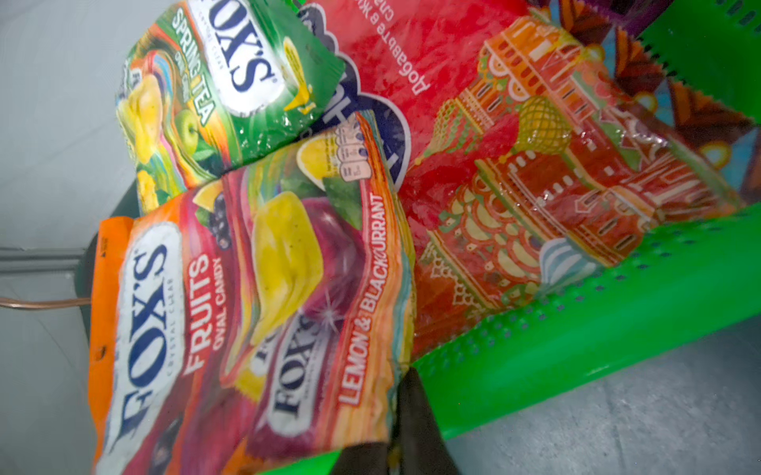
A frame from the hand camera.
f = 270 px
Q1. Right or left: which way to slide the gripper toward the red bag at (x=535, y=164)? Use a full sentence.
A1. The lateral correction needed for the red bag at (x=535, y=164) is to the right.

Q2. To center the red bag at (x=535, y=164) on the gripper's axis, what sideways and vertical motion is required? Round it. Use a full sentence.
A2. The in-plane displacement from the gripper axis to the red bag at (x=535, y=164) amounts to 6 centimetres right and 6 centimetres up.

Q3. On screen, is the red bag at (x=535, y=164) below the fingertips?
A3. No.

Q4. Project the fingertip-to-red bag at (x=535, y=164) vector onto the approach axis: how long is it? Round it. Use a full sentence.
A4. Moving straight along its axis, the tool tip reaches the level of the red bag at (x=535, y=164) after 5 centimetres.

